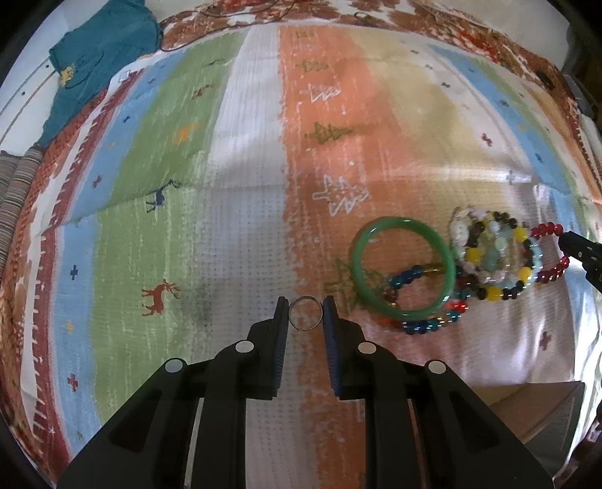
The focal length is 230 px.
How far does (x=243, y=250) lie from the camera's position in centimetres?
15.0

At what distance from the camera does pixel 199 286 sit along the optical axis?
14.0 centimetres

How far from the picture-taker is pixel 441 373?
0.188ft

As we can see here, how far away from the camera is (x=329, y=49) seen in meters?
0.246

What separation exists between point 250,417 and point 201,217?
0.138m

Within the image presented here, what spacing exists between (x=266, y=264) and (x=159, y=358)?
4.07 inches

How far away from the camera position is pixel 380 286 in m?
0.143

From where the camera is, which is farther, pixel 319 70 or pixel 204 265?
pixel 319 70

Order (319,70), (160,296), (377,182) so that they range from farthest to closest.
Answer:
(319,70) > (377,182) > (160,296)

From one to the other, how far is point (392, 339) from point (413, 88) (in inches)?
11.03

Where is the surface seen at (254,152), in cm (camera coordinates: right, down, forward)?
(-4.2, -7.9, 17.7)

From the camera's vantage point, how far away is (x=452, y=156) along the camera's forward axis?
0.571 feet

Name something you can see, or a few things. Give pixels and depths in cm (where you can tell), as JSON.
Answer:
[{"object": "striped woven blanket", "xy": [256, 151], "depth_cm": 17.7}, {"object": "green bangle", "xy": [403, 265]}, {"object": "teal garment", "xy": [98, 56]}, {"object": "thin silver ring", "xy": [306, 318]}, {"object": "multicoloured bead bracelet", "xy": [433, 324]}]

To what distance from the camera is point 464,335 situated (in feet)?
0.423

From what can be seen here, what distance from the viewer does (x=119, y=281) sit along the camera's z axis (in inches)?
5.58

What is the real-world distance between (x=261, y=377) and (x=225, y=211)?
0.405 feet

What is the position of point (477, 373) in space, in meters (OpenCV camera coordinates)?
(0.128, 0.093, 0.117)

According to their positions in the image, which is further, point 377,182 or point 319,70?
point 319,70
